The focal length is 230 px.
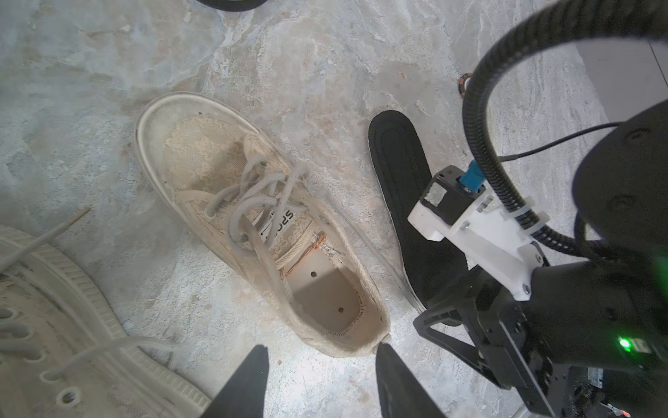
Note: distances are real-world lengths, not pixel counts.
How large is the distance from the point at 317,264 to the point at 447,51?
0.31m

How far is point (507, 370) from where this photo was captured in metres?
0.15

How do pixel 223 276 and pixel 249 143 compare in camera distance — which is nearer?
pixel 249 143

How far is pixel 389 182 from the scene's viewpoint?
257 millimetres

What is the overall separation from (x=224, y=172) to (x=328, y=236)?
0.316ft

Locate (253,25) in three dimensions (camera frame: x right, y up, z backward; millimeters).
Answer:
(-71, 182, -234)

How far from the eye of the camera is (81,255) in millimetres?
181

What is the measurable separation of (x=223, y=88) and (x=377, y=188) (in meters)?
0.18

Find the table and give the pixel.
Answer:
[325,72]

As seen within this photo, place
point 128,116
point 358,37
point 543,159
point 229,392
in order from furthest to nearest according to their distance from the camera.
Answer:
1. point 543,159
2. point 358,37
3. point 128,116
4. point 229,392

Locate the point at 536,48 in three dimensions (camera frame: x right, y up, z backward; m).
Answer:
(0.058, 0.044, -0.064)

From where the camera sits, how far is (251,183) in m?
0.16

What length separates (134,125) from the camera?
0.20 metres

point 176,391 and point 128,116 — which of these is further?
point 128,116

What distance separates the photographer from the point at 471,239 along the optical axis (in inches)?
6.12

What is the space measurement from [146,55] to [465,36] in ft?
1.22

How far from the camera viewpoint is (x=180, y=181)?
6.71 inches

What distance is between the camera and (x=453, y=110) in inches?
11.58

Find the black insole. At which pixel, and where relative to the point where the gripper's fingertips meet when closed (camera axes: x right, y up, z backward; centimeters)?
(396, 169), offset (8.1, 10.2, -16.6)
